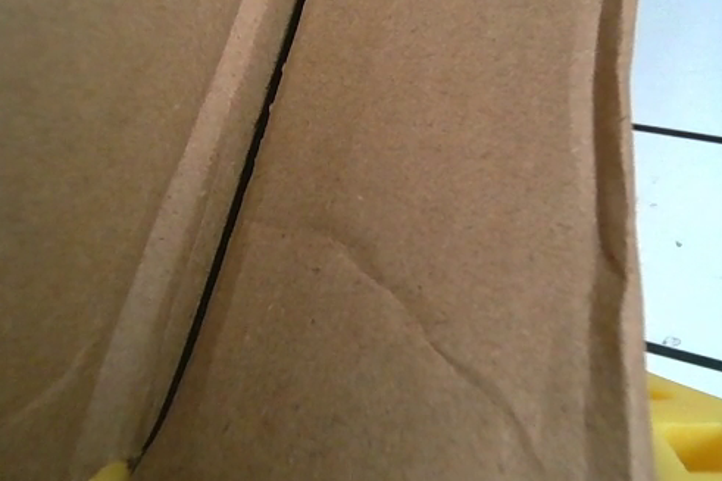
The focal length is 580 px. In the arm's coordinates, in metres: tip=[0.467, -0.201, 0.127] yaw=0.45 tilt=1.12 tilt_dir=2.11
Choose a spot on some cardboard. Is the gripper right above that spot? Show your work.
Cardboard: pixel (418, 355)
Where the gripper would land: (399, 394)
Offset right in the picture: about 0.009 m
Offset up in the picture: about -0.009 m, ignoring height (the point only appears above the landing spot because of the viewpoint)
Picture right, in the arm's axes = (cos(yaw), sin(yaw)) = (cos(0.45), sin(0.45)) = (0.900, 0.435)
Picture up, in the arm's axes = (-sin(yaw), cos(yaw)) = (-0.435, 0.900)
Move = offset right * picture right + offset up * picture up = 0.009 * (0.900, 0.435) + (-0.009) * (-0.435, 0.900) = (0.012, -0.004) m
Goal = tip + move = (0.467, -0.201) + (0.012, -0.004) = (0.479, -0.205) m
Length of the move = sqrt(0.012^2 + (-0.004)^2) = 0.013 m
Lined up (within 0.02 m)? 0.013 < 0.02, so yes
